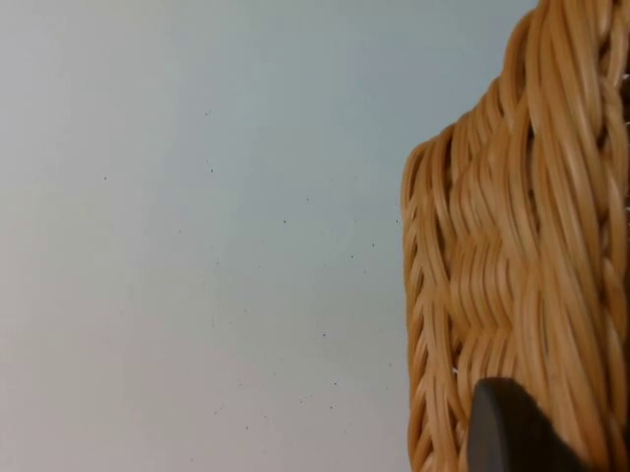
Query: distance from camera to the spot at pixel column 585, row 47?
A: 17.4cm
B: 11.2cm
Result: B
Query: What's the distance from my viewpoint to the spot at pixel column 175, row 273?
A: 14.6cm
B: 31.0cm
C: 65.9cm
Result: B
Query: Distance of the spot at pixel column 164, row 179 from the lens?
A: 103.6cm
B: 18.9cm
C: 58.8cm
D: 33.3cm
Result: D
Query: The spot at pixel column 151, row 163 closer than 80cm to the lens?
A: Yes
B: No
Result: A
